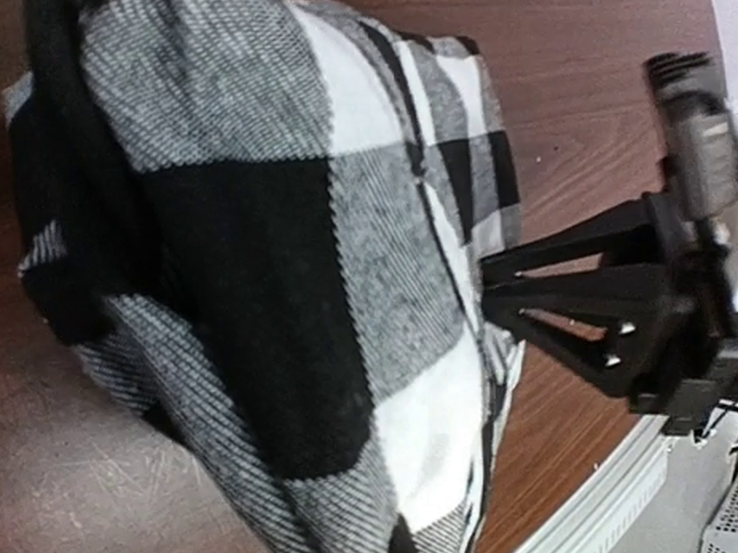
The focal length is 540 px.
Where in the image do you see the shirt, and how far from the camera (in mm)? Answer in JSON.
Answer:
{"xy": [263, 274], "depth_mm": 79}

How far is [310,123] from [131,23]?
34mm

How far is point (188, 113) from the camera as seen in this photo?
0.245ft

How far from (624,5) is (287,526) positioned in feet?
1.50

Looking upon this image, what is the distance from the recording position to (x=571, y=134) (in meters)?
0.34

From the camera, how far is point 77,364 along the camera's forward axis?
0.18m

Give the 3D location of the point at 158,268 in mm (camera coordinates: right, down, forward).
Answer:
(-33, -1, 79)

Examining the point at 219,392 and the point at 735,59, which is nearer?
the point at 219,392

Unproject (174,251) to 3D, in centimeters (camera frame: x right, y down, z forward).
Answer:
(-2.9, -0.4, 7.7)

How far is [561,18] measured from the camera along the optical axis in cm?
32.4

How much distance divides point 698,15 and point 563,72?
33.5cm

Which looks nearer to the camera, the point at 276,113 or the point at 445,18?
the point at 276,113

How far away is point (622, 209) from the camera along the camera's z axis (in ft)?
0.71

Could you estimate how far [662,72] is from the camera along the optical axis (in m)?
0.15

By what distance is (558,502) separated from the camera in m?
0.39

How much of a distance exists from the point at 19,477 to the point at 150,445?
0.184 ft

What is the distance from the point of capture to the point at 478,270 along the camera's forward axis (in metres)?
0.22

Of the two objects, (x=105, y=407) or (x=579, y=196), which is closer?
(x=105, y=407)
